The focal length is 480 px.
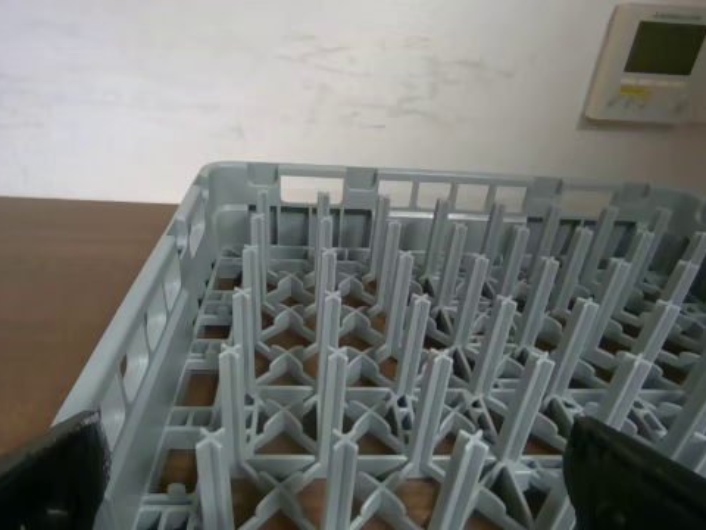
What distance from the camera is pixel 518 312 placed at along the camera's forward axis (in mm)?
435

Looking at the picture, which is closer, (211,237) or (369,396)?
(369,396)

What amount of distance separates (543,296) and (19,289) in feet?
1.47

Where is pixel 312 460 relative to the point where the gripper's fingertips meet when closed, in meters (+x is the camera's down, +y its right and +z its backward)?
(0.076, -0.019, -0.174)

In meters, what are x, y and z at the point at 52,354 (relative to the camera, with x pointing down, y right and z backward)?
(0.068, -0.229, -0.352)

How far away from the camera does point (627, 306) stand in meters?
0.46

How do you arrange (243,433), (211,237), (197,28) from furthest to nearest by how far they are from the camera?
1. (197,28)
2. (211,237)
3. (243,433)

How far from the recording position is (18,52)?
1.690 feet

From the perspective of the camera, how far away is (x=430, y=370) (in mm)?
256

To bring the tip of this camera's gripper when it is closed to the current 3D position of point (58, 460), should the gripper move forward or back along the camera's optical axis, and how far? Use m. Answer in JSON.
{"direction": "back", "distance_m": 0.019}

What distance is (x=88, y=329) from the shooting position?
15.01 inches

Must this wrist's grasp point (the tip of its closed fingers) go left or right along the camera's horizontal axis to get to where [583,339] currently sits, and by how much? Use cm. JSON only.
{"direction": "right", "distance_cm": 15.1}

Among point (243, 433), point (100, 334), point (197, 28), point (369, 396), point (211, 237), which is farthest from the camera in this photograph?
point (197, 28)

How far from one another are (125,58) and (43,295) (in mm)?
286

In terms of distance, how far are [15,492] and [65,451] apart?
0.039 ft

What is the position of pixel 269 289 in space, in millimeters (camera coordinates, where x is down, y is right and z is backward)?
(23, -78, -443)

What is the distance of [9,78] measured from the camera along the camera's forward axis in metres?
0.53

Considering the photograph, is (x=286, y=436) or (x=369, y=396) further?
(x=369, y=396)

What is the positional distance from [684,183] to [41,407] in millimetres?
788

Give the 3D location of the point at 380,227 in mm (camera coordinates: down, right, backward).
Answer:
(-36, 26, -461)

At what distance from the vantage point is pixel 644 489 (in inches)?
2.86

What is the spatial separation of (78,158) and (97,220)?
9.1 cm

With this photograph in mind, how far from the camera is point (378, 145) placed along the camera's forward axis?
23.80 inches

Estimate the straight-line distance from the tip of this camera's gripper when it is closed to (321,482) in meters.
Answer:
0.19

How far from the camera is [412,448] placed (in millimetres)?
277

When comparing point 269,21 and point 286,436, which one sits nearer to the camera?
point 286,436

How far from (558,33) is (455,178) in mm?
245
